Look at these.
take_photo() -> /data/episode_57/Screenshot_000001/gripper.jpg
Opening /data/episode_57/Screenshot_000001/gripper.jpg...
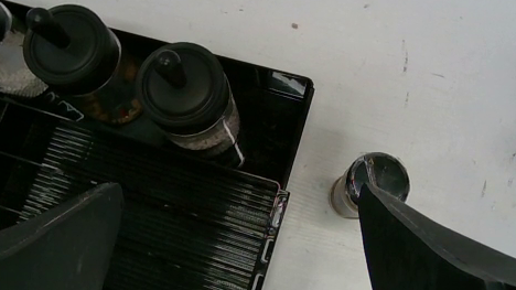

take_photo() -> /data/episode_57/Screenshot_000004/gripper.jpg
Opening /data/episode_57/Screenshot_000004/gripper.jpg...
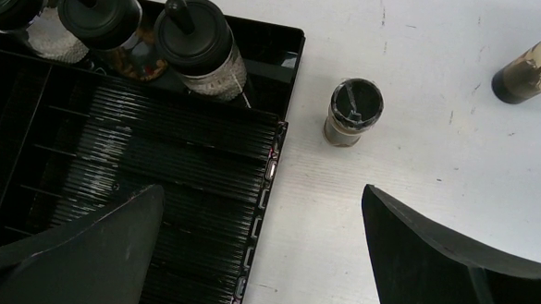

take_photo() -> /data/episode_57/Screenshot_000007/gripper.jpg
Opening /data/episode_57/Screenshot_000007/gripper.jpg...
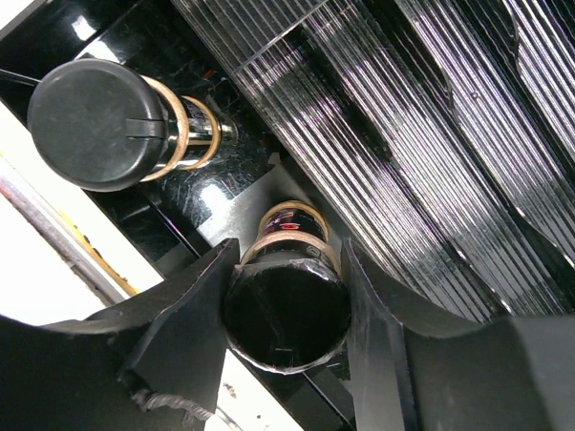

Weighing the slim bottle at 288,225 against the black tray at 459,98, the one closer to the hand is the slim bottle.
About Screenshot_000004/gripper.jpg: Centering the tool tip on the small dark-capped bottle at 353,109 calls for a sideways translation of 0.07 metres to the right.
